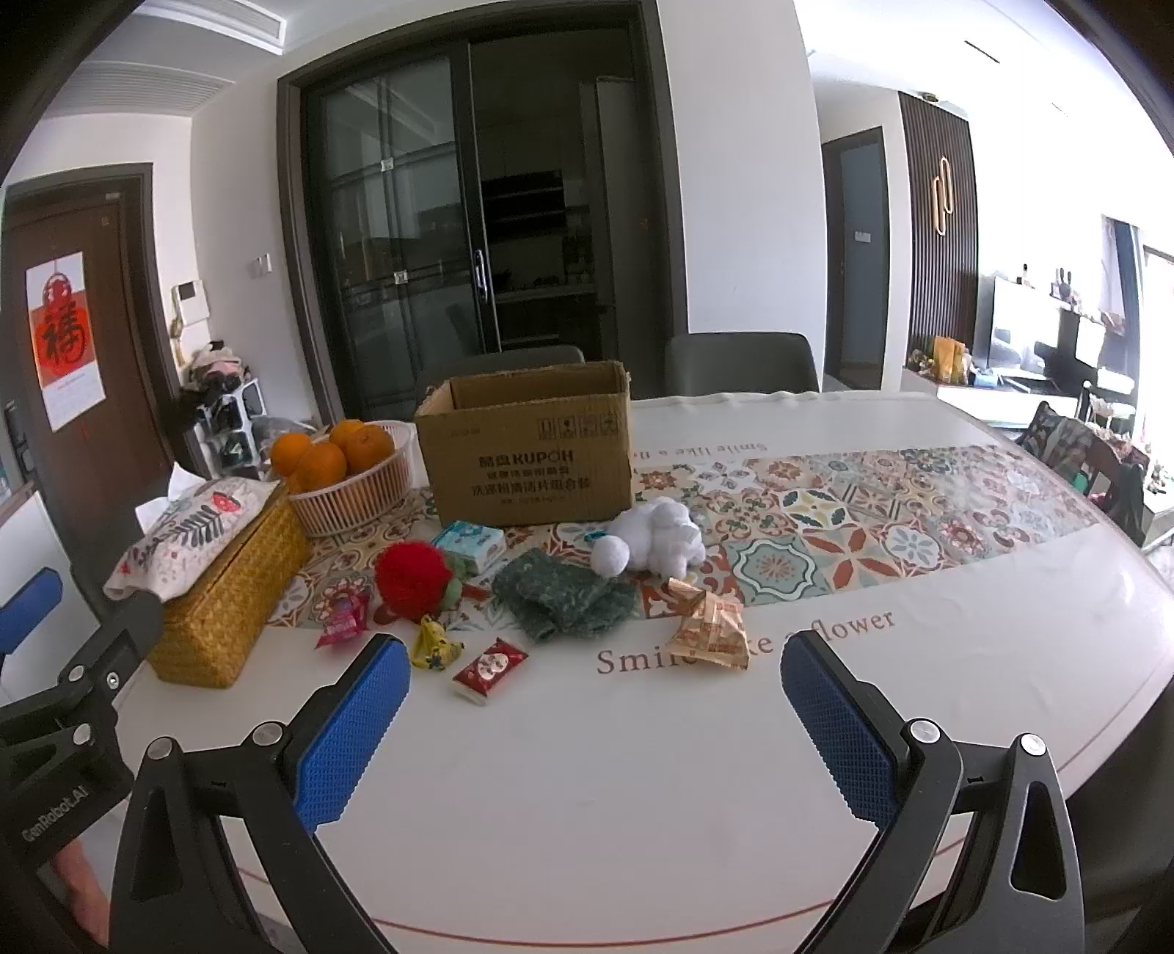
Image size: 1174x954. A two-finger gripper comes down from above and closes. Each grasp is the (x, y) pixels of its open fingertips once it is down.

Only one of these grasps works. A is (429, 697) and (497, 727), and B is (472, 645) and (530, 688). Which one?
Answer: B

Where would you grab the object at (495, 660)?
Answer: [[457, 664], [526, 683]]

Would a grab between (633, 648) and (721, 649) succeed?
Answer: No

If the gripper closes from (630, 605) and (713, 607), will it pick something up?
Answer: No

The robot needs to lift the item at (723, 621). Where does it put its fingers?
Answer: [[671, 628], [754, 627]]

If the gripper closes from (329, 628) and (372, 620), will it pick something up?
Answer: Yes

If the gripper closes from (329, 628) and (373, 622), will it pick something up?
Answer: Yes

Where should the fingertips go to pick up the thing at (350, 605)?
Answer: [[325, 618], [379, 648]]

